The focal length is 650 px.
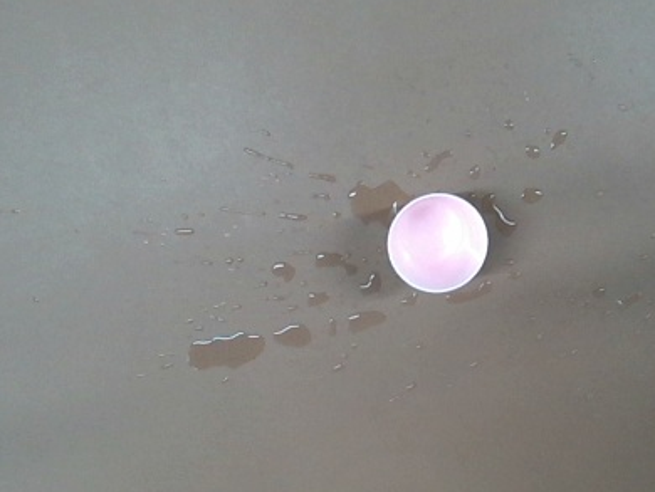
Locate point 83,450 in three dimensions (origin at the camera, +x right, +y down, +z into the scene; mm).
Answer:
(-239, 202, 647)

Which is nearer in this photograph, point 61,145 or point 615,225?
point 615,225

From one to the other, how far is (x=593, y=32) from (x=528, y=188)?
138mm

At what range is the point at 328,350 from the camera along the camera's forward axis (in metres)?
0.607

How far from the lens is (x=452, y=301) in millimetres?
588

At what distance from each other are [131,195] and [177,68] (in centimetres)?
11.8

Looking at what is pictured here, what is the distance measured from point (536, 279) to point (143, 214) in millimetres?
359

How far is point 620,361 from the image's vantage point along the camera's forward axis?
0.579 m

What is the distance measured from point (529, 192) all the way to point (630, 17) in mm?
164

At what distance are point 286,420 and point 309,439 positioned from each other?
1.15 inches

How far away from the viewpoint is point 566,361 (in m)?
0.584

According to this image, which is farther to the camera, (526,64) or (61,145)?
(61,145)

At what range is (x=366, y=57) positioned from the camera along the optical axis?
56.8 cm

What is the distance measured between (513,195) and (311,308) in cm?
20.8

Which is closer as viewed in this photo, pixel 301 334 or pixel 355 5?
pixel 355 5

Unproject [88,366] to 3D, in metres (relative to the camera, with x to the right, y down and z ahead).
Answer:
(-0.226, 0.116, 0.633)

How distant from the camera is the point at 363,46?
567 millimetres

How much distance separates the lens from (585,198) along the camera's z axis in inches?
22.17

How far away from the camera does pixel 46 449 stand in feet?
2.134

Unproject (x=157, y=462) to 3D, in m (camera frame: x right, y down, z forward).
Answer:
(-0.167, 0.214, 0.641)

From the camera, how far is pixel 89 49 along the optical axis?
59.1 cm
